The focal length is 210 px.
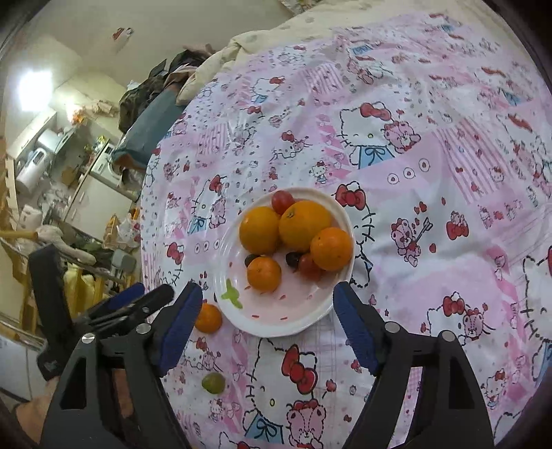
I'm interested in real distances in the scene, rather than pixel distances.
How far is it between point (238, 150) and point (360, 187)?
299 millimetres

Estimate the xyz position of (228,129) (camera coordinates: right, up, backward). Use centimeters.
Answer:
(-9.8, 25.5, -49.2)

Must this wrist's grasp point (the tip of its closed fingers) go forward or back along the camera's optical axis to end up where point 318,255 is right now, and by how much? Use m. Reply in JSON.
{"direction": "forward", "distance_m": 0.071}

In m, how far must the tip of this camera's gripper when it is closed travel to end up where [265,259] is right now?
0.125

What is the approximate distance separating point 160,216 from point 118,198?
7.718ft

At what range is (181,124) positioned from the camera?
53.3 cm

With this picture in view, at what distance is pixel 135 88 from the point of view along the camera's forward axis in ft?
2.310

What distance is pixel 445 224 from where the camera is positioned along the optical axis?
167 millimetres

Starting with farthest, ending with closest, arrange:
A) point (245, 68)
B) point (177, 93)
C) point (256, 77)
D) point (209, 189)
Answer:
1. point (177, 93)
2. point (245, 68)
3. point (256, 77)
4. point (209, 189)

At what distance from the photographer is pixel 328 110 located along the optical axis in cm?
33.0

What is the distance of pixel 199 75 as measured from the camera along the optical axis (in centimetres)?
69.1

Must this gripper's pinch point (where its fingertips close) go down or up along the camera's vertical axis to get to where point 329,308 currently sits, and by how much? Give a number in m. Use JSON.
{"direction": "down", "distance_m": 0.038}

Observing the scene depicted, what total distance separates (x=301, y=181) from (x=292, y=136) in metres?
0.100

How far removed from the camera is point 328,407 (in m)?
0.149

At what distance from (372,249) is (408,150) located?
136mm

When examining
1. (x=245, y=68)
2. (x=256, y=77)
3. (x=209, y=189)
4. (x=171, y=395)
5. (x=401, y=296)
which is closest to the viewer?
(x=401, y=296)

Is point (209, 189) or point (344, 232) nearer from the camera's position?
point (344, 232)

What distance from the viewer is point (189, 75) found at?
707 millimetres

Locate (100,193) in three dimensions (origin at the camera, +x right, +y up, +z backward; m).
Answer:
(-2.010, 0.440, -1.957)

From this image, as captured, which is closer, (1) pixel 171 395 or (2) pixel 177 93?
(1) pixel 171 395

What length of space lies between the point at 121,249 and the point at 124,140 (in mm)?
1700

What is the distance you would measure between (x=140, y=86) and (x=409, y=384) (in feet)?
3.920

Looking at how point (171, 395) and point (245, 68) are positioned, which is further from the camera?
point (245, 68)

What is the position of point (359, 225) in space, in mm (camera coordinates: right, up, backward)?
(103, 5, -225)

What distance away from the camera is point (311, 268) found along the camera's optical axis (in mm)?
225

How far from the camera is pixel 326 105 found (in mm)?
339

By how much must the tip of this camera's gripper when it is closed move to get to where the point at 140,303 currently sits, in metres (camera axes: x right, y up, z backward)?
(-0.111, -0.026, -0.023)
